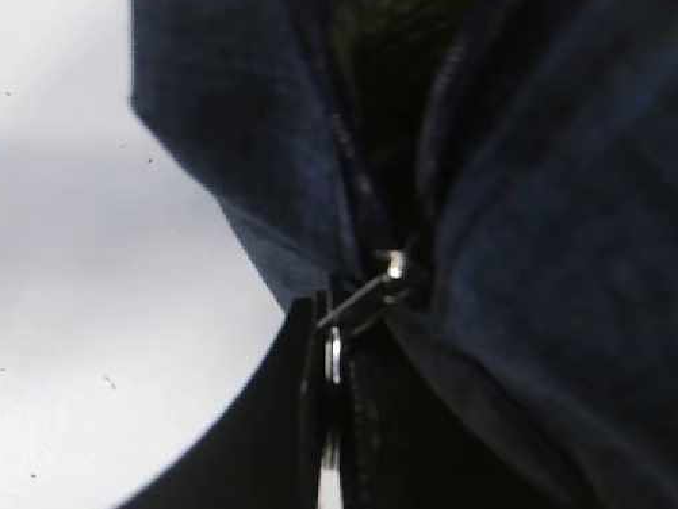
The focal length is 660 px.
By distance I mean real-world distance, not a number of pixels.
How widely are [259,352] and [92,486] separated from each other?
0.064 meters

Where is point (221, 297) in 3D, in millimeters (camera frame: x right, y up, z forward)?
(-41, -15, 234)

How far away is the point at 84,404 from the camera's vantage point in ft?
0.740

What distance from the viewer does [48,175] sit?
266mm

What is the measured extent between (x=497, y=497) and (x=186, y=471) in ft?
0.102

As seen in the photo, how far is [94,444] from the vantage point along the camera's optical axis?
0.219 metres

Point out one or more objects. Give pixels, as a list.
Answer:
- small slider [393, 264]

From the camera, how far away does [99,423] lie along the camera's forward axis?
22.2 centimetres

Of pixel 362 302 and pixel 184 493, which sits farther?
pixel 362 302

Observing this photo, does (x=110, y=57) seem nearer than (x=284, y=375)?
No

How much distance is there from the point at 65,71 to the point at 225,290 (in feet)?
0.443

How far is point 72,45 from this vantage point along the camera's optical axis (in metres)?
0.295

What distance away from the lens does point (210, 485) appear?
0.068 meters

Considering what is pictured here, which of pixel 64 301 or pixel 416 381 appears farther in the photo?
pixel 64 301

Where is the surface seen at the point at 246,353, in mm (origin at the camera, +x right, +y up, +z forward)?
(-31, -33, 224)

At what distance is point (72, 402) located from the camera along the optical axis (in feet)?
0.743

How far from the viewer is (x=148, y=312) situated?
0.236 metres

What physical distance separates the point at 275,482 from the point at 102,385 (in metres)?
0.177
